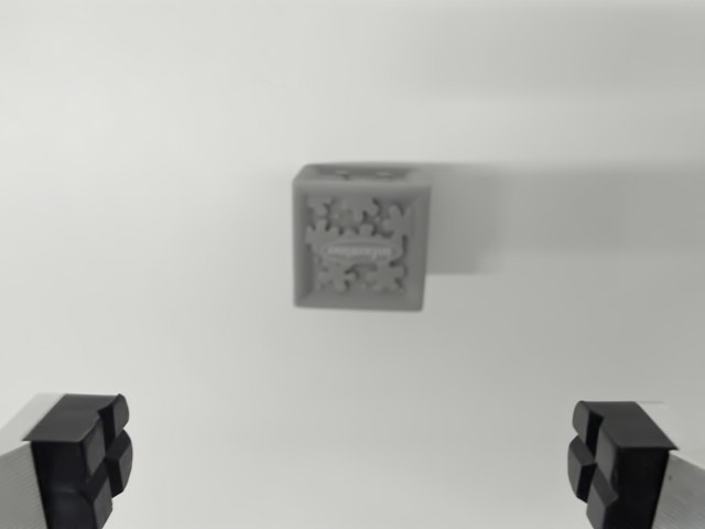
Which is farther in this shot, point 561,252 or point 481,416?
point 481,416

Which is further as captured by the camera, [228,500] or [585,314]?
[228,500]

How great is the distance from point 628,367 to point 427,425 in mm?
110

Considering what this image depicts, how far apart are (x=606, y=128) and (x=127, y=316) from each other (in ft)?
0.831

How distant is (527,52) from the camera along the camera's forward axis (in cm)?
25.2

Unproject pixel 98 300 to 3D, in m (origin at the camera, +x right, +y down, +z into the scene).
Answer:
(-0.135, 0.017, 0.287)

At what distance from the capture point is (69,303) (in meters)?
0.288

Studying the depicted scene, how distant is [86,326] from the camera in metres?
0.292

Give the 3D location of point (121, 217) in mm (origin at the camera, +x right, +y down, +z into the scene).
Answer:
(-117, -24, 275)

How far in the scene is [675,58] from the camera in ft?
0.826

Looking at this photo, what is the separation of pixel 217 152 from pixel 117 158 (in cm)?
4.8

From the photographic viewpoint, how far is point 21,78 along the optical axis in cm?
25.6

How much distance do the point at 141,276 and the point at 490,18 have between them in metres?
0.207

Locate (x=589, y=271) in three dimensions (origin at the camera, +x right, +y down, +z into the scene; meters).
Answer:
(0.114, 0.003, 0.281)

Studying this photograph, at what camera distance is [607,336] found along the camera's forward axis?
29.1 cm

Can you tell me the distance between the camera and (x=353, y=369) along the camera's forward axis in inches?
11.72

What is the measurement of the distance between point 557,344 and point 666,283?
61 mm

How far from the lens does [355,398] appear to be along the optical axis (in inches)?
11.91

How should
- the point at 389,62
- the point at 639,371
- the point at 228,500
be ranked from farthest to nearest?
the point at 228,500 > the point at 639,371 > the point at 389,62

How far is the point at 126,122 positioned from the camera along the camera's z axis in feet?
0.859

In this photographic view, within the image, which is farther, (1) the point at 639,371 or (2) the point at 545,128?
(1) the point at 639,371

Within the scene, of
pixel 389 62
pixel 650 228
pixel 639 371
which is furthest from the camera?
pixel 639 371

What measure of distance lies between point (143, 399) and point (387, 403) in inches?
5.19
